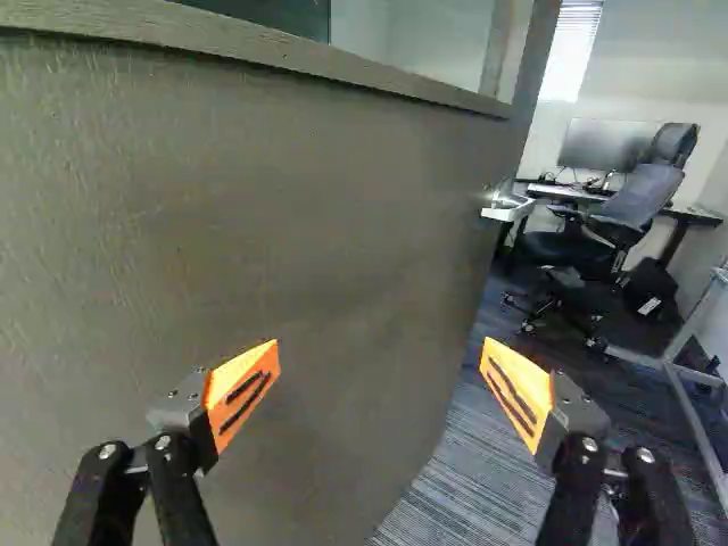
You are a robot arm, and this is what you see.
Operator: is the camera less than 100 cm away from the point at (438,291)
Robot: yes
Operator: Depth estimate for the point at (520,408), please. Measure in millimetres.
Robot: 136
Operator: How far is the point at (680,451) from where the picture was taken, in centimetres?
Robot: 109.6
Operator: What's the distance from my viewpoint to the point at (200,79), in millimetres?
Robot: 160
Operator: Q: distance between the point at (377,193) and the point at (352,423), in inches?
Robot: 14.8
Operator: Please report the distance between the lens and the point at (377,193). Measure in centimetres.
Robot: 31.1
